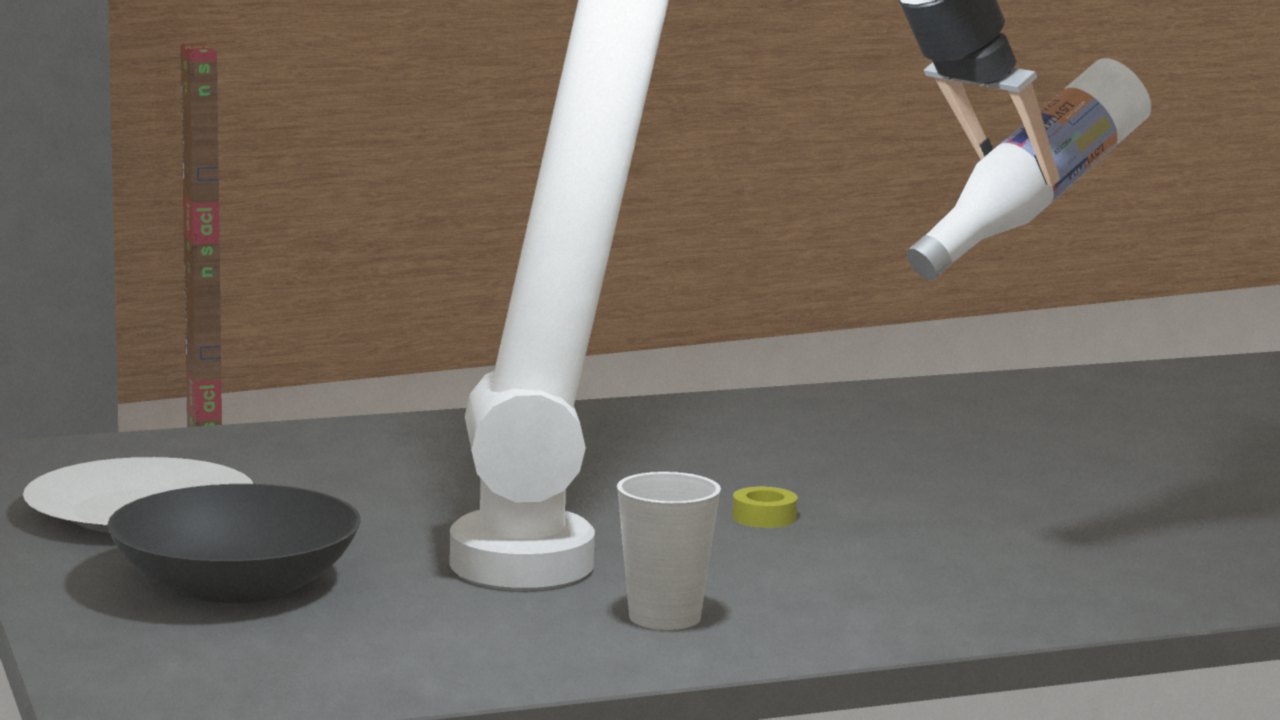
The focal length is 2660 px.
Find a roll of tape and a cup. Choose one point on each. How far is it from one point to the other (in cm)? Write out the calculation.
Roll of tape: at (764, 507), depth ≈ 219.0 cm
Cup: at (667, 546), depth ≈ 193.0 cm
Difference across the image ≈ 8.4 cm
Depth difference = 219.0 - 193.0 = 26.0 cm
Straight-line distance = √(difference across the image² + depth difference²) = √(8.4² + 26.0²) = 27.3 cm
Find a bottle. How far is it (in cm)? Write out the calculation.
Location: (1017, 172)
Opposite edges: (914, 269), (1136, 77)
Span in pixels = √((1136 - 914)² + (269 - 77)²) = 294 px
True span ≈ 23.7 cm
Depth = focal length · true span / span in pixels = 2660 · 23.7 / 294 = 214.4 cm
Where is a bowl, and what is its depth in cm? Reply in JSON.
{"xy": [234, 536], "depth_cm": 208.6}
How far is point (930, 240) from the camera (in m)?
2.000
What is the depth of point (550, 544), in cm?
202.8
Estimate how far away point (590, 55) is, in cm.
195.6
